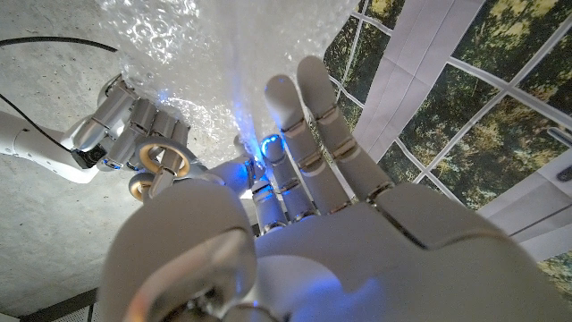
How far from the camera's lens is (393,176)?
55.9 centimetres

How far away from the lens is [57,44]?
51.8 centimetres

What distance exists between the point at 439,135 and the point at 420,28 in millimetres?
221

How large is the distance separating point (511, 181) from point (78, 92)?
1.05 meters

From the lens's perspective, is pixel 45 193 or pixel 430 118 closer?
pixel 430 118

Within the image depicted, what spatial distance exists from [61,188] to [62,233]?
236mm

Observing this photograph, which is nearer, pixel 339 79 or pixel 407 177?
pixel 407 177

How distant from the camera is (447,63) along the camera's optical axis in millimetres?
413

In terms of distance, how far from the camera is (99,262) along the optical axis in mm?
1012

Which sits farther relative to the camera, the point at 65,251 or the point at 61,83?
the point at 65,251

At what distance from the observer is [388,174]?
22.61 inches

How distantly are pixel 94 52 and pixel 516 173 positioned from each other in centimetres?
98.9

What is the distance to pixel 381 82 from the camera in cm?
56.0

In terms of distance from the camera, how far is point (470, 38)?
37.1 centimetres

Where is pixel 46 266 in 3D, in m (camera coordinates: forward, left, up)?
(0.902, 1.067, -0.417)

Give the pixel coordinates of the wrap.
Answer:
(189,45)

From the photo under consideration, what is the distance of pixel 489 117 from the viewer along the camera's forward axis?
36.2cm

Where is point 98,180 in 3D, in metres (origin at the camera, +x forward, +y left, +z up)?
(0.777, 0.715, -0.052)
